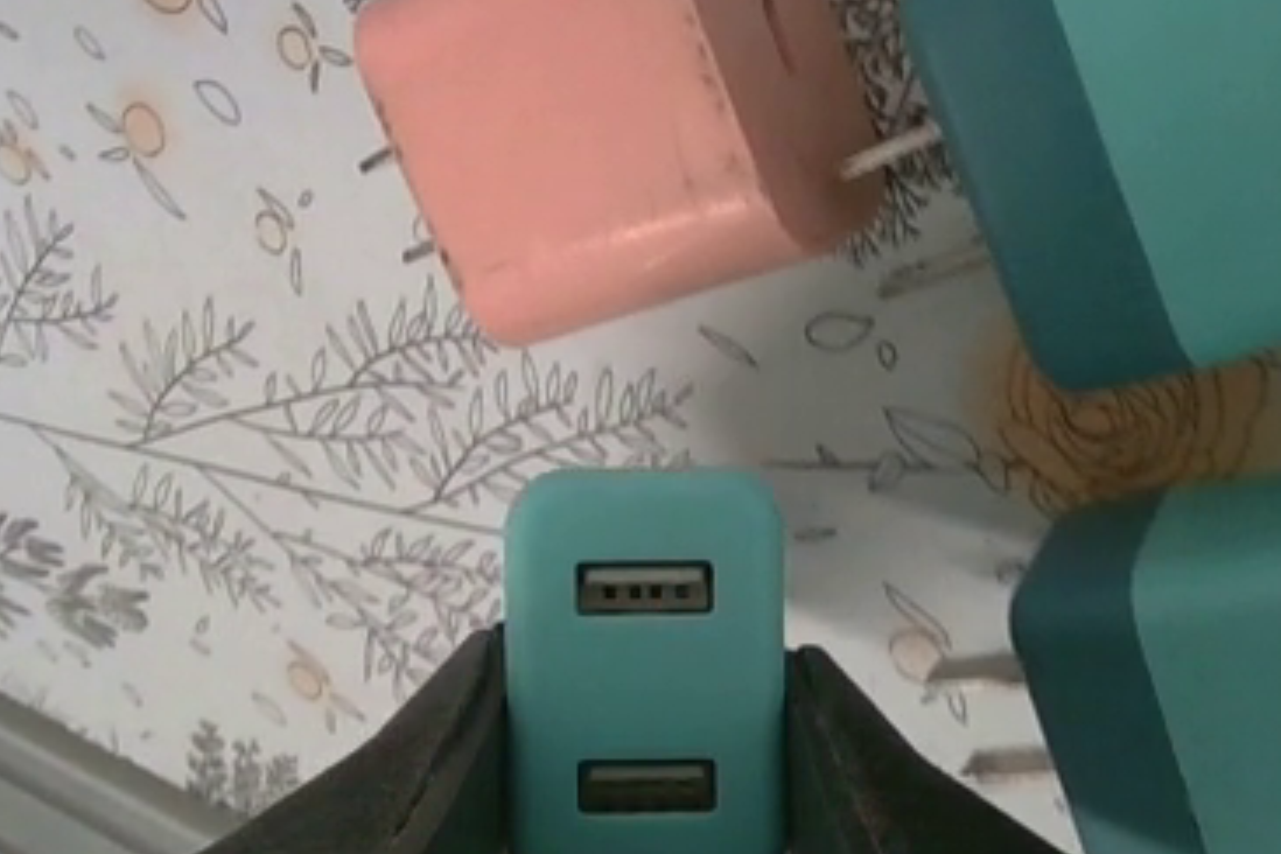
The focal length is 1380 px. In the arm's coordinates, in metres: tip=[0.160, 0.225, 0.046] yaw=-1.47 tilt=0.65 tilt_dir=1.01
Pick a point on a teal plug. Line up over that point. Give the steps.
Teal plug: at (642, 677)
Going straight down, the gripper lands at: (802, 531)
Error right in the picture ≈ 0.009 m, after correcting for the viewing angle (in raw pixels, the point is left of the landing spot)
Error up in the picture ≈ 0.012 m, after correcting for the viewing angle (in raw pixels, the point is below the landing spot)
Picture right, in the arm's axes = (cos(yaw), sin(yaw)) = (cos(-1.47), sin(-1.47)) = (0.101, -0.995)
Picture up, in the arm's axes = (-sin(yaw), cos(yaw)) = (0.995, 0.101)
Move = error right * picture right + error up * picture up = 0.009 * (0.101, -0.995) + 0.012 * (0.995, 0.101) = (0.013, -0.008) m
Goal = tip + move = (0.160, 0.225) + (0.013, -0.008) = (0.173, 0.217) m
Distance to move = sqrt(0.013^2 + (-0.008)^2) = 0.015 m
Already lined up (within 0.02 m)? 0.015 < 0.02, so yes
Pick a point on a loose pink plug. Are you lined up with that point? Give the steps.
Loose pink plug: at (610, 82)
Going straight down, the gripper lands at: (802, 531)
Error right in the picture ≈ -0.010 m
Error up in the picture ≈ 0.059 m
Picture right, in the arm's axes = (cos(yaw), sin(yaw)) = (cos(-1.47), sin(-1.47)) = (0.101, -0.995)
Picture up, in the arm's axes = (-sin(yaw), cos(yaw)) = (0.995, 0.101)
Move = error right * picture right + error up * picture up = -0.010 * (0.101, -0.995) + 0.059 * (0.995, 0.101) = (0.058, 0.016) m
Goal = tip + move = (0.160, 0.225) + (0.058, 0.016) = (0.218, 0.241) m
Distance to move = sqrt(0.058^2 + 0.016^2) = 0.060 m
Lined up (within 0.02 m)? 0.060 >= 0.02, so no
